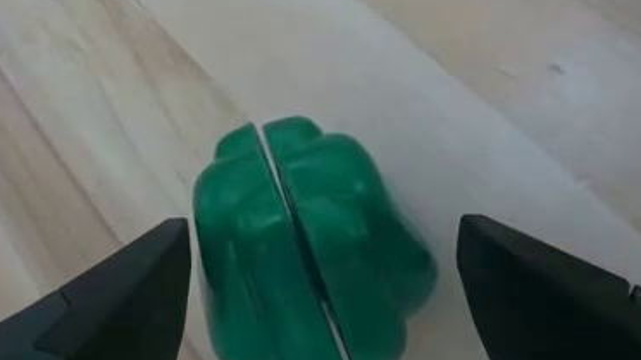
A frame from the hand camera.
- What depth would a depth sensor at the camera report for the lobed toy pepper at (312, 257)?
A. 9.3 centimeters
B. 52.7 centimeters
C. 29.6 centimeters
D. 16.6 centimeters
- A
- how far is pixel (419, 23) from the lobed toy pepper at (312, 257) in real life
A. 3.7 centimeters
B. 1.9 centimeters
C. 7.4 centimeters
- C
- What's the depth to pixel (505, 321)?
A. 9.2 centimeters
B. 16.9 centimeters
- A
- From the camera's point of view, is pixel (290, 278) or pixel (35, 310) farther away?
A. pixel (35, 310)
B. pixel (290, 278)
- B
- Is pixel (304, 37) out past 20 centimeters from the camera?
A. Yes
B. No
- B
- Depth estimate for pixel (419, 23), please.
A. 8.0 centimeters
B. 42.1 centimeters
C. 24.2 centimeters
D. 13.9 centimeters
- D
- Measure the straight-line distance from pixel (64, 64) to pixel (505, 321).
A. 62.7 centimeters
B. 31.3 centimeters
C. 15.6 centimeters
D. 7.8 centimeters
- C
